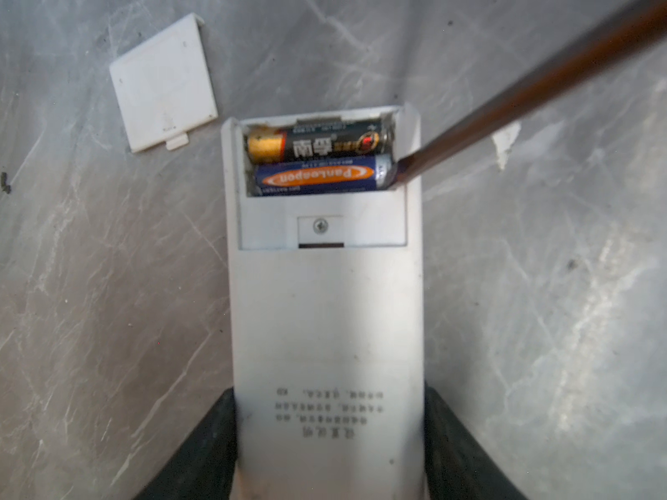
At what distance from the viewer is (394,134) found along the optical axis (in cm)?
8.1

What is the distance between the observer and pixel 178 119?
117mm

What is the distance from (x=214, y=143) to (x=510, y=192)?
11.1 centimetres

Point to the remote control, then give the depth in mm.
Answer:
(326, 324), 82 mm

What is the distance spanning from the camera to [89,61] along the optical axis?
13.6 cm

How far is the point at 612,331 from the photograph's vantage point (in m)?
0.079

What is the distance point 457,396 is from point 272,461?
6.2 cm

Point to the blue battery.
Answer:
(317, 176)

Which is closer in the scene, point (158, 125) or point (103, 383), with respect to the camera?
point (158, 125)

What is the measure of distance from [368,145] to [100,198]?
144 millimetres

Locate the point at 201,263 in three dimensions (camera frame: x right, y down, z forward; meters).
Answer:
(-0.059, 0.005, 0.125)

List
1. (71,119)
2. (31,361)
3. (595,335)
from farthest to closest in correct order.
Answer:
1. (31,361)
2. (71,119)
3. (595,335)

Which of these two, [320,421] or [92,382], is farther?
[92,382]

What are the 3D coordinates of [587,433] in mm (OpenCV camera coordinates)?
(74, 50, 83)

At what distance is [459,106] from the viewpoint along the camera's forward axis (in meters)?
0.086

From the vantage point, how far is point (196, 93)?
113 mm

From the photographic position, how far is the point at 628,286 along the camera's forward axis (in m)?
0.077

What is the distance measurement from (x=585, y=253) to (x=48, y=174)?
0.811 feet

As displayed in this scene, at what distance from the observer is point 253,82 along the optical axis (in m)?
0.108
